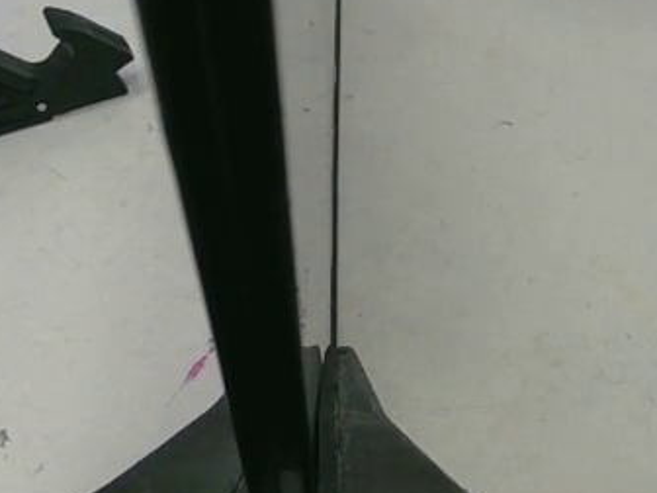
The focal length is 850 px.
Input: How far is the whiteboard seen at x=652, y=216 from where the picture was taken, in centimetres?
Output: 28.2
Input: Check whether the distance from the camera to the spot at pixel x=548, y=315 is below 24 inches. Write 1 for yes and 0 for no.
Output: 1
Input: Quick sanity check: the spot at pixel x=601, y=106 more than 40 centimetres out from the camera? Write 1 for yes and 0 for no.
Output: 0
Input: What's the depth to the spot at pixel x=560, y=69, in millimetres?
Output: 326
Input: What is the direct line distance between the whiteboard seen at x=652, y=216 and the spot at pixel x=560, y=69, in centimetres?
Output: 7.5
